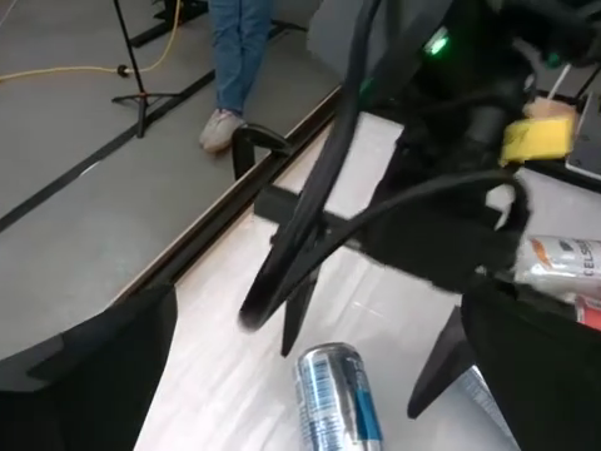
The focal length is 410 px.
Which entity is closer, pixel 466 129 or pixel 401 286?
pixel 466 129

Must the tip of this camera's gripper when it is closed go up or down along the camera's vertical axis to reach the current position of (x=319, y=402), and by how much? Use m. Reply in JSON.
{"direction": "down", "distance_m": 0.094}

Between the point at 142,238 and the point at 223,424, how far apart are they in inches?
49.20

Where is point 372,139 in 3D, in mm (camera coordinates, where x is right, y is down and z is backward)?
(91, -109, -523)

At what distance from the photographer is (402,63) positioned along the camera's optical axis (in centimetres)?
16.2

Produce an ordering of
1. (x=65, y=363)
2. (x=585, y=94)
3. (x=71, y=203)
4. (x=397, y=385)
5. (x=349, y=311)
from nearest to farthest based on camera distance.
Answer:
(x=65, y=363) → (x=397, y=385) → (x=349, y=311) → (x=585, y=94) → (x=71, y=203)

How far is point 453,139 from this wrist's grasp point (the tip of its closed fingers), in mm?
130

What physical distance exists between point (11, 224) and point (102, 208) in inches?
13.24

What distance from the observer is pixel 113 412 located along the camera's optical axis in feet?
0.239

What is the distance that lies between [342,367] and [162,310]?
0.658 feet

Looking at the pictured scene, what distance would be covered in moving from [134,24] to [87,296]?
200.5 centimetres

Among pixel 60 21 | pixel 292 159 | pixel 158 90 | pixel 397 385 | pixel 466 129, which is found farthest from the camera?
pixel 60 21

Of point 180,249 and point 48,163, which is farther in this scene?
point 48,163

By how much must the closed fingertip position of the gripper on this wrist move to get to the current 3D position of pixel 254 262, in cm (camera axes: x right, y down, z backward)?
(-4.9, 1.6, -28.2)

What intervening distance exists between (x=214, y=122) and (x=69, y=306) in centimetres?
95.2

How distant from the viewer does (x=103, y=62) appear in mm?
2259

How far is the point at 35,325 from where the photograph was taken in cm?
119.3

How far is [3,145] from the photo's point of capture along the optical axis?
5.775 ft

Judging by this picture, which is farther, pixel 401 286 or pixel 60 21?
pixel 60 21

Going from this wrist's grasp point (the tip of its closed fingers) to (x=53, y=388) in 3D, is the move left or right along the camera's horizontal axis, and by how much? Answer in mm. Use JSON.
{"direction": "left", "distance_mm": 40}

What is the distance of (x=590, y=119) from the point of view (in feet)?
1.745

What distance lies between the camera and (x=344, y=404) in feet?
0.836

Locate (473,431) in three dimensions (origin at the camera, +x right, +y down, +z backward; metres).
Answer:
(0.125, 0.150, -0.298)

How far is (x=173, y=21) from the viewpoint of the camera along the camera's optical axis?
8.313 feet

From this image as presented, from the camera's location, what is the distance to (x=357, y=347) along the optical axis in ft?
1.109

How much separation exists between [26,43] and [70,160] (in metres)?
1.302

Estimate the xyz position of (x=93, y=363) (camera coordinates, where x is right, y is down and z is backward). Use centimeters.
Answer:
(-3.5, 2.3, -6.6)
